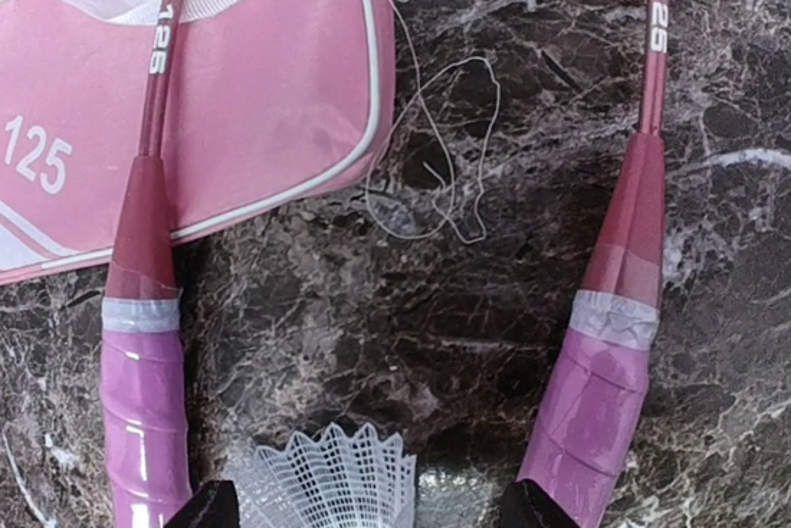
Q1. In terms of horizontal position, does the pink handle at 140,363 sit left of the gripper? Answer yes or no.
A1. Yes.

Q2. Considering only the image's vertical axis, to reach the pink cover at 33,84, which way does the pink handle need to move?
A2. Up.

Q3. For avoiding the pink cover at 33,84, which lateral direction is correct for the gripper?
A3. Right.

